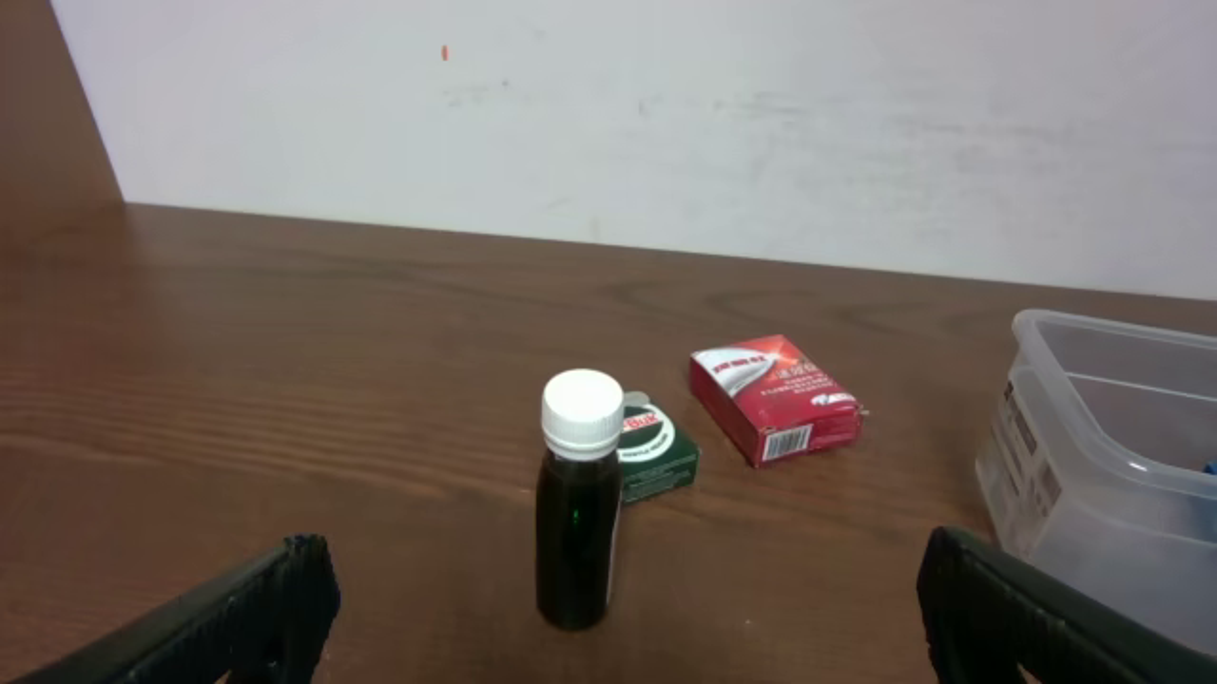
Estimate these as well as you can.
1. With the gripper camera view in mind, would the small dark bottle @ (580, 401) be wider than 0.012 metres? (yes/no)
yes
2. Quick one: is the small dark bottle @ (580, 401) closer to the lens than the green packet @ (656, 449), or farther?
closer
3. In this wrist-camera image, is the small dark bottle @ (580, 401) farther from the camera than the red box @ (788, 415) or closer to it?
closer
4. Toward which side of the frame must the red box @ (788, 415) be moved to get to the small dark bottle @ (580, 401)? Say left or right.
left
